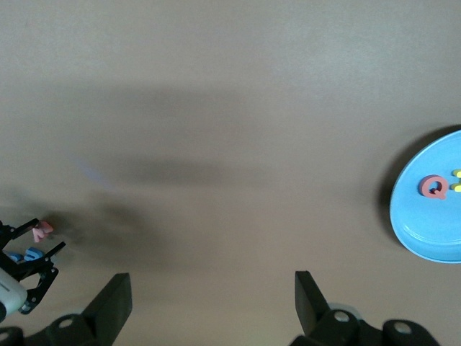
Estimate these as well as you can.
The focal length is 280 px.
Along the gripper's pointing direction, how far is the fingertip plane from the blue plate located at (426, 198)?
(1) 191.0 cm
(2) 45.2 cm
(3) 22.0 cm
(4) 92.9 cm
(3)

How far must I translate sideways so my jaws align with the blue plate located at (426, 198)?
(1) left by 28.4 cm
(2) right by 28.4 cm
(2)

